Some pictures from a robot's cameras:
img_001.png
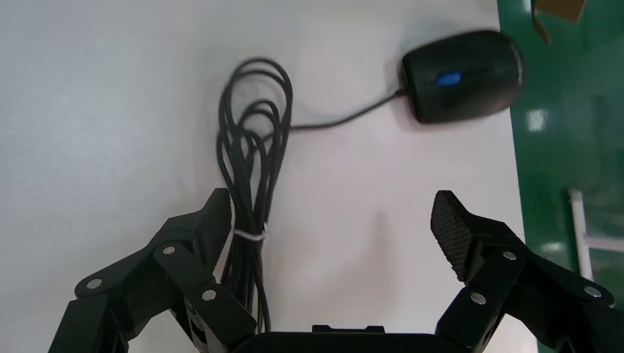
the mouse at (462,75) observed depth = 8.1 in
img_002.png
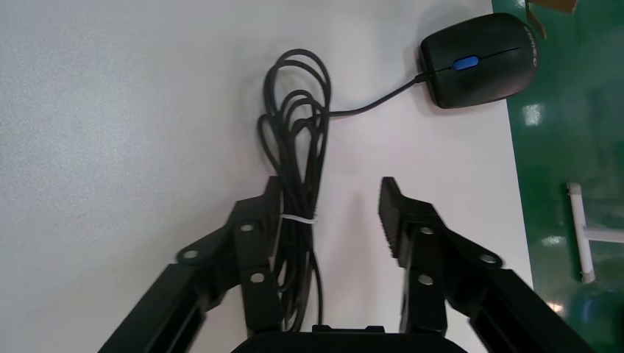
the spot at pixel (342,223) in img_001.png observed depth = 7.6 in
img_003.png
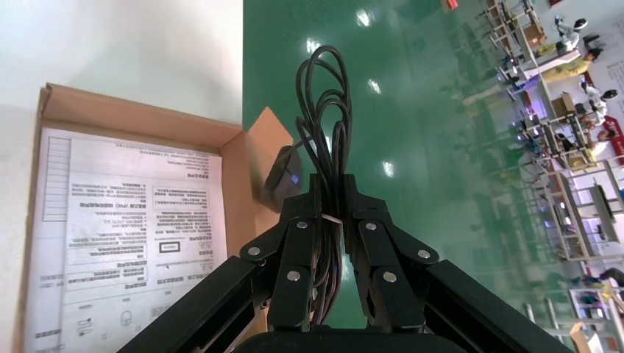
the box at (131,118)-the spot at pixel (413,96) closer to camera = the box at (131,118)
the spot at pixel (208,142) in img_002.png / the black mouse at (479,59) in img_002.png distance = 6.5 in
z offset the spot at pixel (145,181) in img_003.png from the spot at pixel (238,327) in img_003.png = 8.2 in
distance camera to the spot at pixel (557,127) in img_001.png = 46.7 in
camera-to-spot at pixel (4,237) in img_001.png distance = 5.4 in
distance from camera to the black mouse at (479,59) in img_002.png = 7.6 in
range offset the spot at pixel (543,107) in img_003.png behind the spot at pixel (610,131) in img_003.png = 23.0 in
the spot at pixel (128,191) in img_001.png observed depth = 6.1 in
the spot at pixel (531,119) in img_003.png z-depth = 170.7 in
